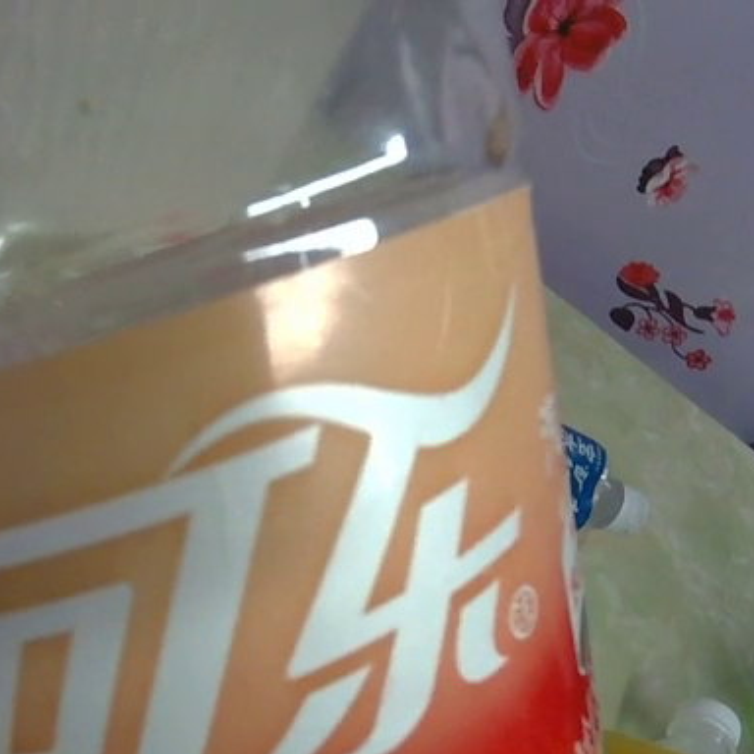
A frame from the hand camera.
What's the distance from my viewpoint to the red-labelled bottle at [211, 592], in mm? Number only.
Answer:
51
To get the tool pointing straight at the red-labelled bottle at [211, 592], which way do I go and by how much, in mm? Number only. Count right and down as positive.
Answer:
(-8, -41)
